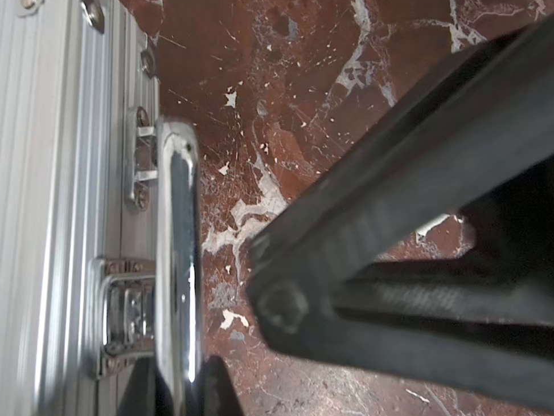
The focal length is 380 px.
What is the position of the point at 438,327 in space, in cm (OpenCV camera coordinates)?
(2.9, 2.0, 8.6)

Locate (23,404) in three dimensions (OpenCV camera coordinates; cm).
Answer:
(-5.4, 4.0, 7.7)

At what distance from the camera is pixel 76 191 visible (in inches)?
3.54

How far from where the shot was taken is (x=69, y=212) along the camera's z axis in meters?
0.087

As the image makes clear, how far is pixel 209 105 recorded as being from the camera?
0.869ft

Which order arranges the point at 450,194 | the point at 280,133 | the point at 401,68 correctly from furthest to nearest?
the point at 401,68 > the point at 280,133 > the point at 450,194

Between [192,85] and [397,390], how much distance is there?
223 millimetres

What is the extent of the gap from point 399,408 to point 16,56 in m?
0.272

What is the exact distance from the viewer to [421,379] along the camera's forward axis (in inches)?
3.36

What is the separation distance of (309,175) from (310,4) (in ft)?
0.441

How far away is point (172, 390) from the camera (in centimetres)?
7.9

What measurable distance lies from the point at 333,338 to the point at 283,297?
0.47 inches

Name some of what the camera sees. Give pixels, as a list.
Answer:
- latch (127, 313)

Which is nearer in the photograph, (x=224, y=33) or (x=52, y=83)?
(x=52, y=83)

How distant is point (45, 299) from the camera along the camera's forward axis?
80mm

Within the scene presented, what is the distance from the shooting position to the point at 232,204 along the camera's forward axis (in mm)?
258

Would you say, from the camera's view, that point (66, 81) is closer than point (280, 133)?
Yes

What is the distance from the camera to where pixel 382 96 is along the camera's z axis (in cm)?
31.1
